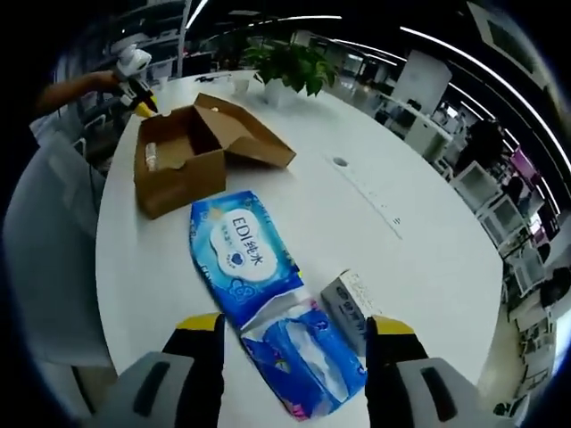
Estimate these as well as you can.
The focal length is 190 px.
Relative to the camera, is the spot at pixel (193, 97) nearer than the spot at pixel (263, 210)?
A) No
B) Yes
A) No

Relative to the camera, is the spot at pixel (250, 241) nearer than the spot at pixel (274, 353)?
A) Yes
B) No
B) No

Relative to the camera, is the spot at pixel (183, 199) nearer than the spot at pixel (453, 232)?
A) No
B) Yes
B) Yes

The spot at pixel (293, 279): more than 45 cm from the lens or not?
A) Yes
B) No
B) No

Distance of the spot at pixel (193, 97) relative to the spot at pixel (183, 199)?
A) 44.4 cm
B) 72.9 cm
B) 72.9 cm

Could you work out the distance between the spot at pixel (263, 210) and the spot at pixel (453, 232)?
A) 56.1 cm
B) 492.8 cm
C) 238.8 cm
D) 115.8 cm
A) 56.1 cm

